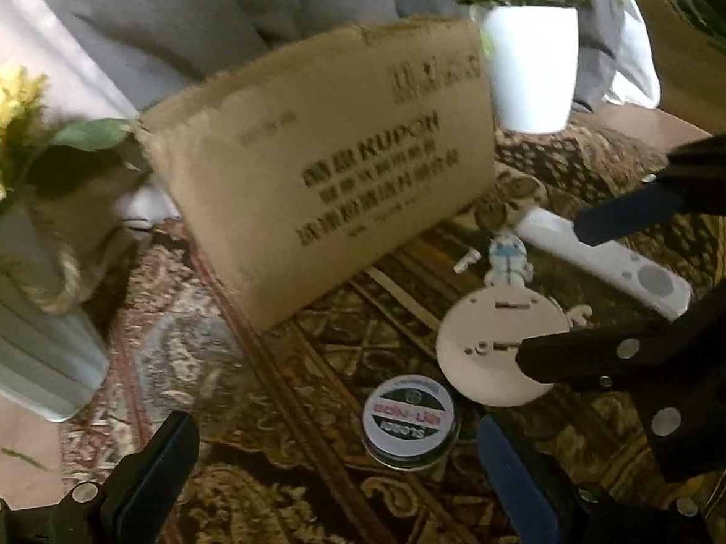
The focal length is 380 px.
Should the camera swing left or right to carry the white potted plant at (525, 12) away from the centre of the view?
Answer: left
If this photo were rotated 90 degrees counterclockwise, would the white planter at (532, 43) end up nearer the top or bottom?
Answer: top
